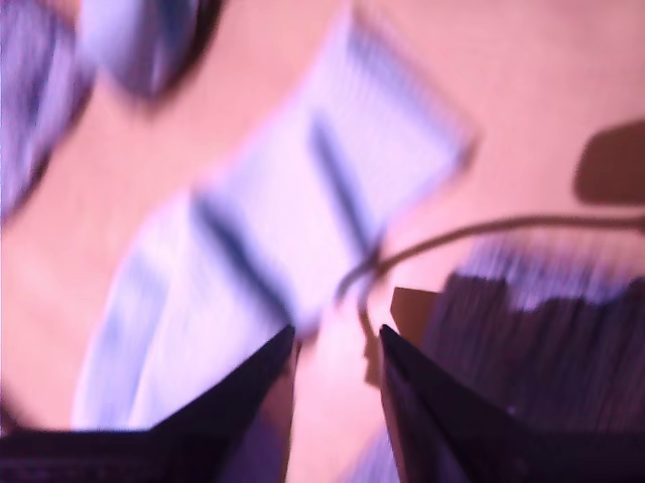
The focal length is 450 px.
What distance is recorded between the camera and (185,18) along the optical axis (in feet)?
0.63

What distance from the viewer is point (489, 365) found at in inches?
6.15

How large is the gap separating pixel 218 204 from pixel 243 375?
12.1 cm

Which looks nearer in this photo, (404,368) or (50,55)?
(404,368)

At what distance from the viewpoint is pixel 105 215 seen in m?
0.23

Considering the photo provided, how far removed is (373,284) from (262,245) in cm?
5.0

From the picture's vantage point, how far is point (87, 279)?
0.768ft

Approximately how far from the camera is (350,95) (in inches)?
7.32

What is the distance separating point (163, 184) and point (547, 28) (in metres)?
0.17

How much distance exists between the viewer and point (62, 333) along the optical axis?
240mm

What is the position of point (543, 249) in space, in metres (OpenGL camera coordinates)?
(0.076, -0.002, -0.162)

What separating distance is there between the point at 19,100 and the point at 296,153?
150 mm

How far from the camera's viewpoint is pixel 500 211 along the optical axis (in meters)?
0.17

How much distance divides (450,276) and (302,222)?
0.06m

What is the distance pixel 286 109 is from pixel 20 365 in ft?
0.66

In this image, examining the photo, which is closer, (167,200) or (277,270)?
(277,270)

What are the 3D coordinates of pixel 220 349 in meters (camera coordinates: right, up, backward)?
(-0.048, -0.047, -0.201)

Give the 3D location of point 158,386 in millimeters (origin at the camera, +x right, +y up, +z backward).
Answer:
(-75, -63, -201)

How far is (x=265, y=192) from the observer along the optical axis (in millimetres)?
195

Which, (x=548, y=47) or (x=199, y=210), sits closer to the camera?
(x=548, y=47)

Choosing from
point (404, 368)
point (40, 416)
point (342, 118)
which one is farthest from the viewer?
point (40, 416)

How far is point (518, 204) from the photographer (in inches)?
6.50

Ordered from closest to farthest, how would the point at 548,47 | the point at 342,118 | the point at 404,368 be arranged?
the point at 404,368, the point at 548,47, the point at 342,118
